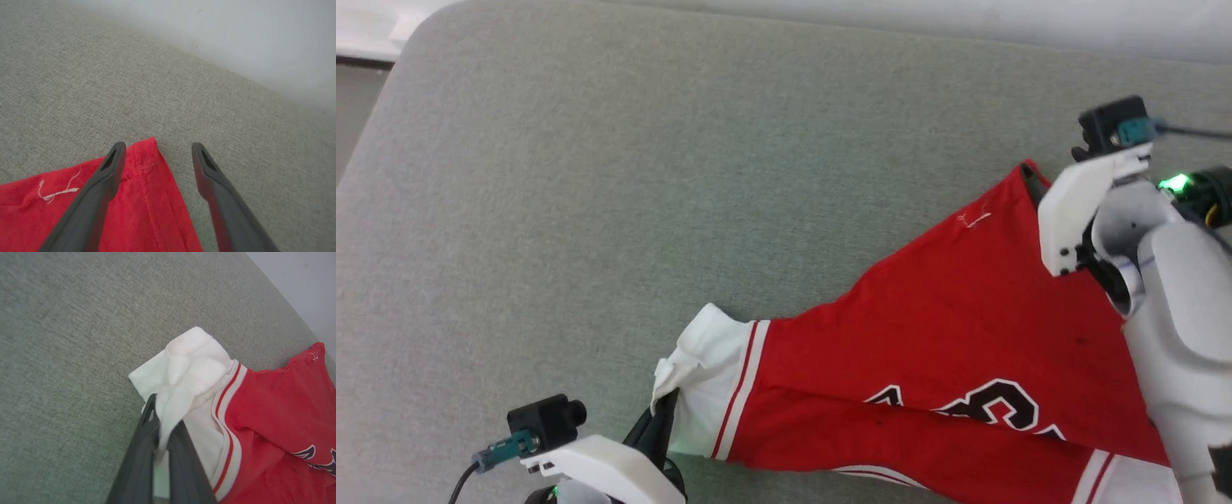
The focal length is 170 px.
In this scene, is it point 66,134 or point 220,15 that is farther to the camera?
point 220,15

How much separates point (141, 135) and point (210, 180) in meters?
0.088

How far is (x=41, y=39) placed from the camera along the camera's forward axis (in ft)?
0.631

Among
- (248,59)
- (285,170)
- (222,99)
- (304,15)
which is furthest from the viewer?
(248,59)

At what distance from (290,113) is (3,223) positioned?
0.291m

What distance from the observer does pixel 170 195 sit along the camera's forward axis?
13.8 cm

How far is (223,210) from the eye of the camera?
70 millimetres

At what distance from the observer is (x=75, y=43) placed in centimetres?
20.0

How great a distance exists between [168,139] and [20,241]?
0.127m

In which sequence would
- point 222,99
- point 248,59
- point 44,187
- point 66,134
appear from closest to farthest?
point 44,187, point 66,134, point 222,99, point 248,59

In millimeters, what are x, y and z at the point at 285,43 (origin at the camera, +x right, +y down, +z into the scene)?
(176, -124, 264)

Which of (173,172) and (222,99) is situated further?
(222,99)

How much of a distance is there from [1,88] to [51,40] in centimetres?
8.2

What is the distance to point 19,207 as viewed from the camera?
4.29 inches

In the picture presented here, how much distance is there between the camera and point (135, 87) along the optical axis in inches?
7.21

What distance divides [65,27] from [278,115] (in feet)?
0.937

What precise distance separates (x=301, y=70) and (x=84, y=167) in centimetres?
34.5

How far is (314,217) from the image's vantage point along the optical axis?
0.509ft

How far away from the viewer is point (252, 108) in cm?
20.4

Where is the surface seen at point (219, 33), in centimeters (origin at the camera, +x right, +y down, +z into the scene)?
(8.7, -15.6, 29.4)

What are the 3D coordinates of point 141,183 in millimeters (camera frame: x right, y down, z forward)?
(-20, 44, 133)

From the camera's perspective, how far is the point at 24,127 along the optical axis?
14.0 centimetres

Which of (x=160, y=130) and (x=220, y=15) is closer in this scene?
(x=160, y=130)
